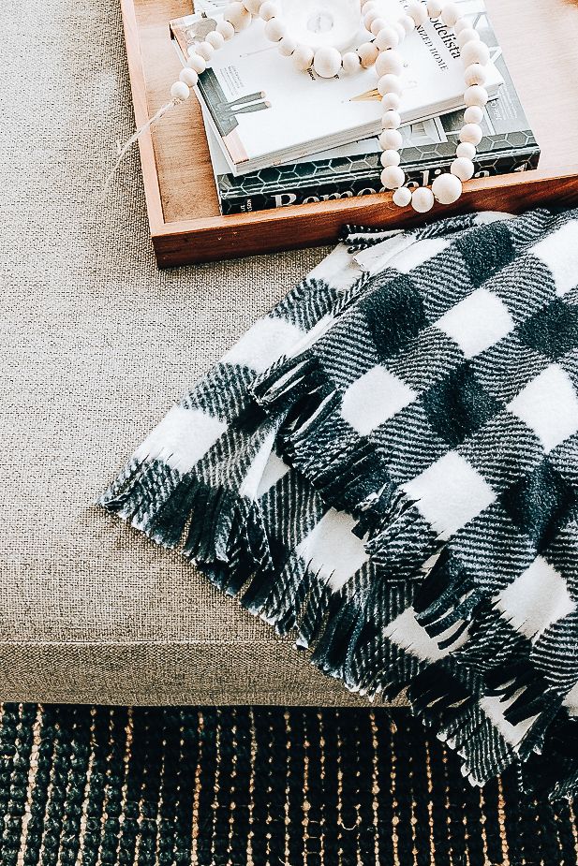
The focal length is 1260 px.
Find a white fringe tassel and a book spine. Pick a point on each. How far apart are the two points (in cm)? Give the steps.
White fringe tassel: pixel (137, 138), depth ≈ 100.4 cm
Book spine: pixel (366, 183), depth ≈ 96.8 cm
Gap across the image ≈ 18.6 cm
Depth gap = 100.4 − 96.8 = 3.6 cm
Total distance = √(gap across the image² + depth gap²) = √(18.6² + 3.6²) = 18.9 cm
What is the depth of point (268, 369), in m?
0.934
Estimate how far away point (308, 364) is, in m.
0.920
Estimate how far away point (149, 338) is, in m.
0.956
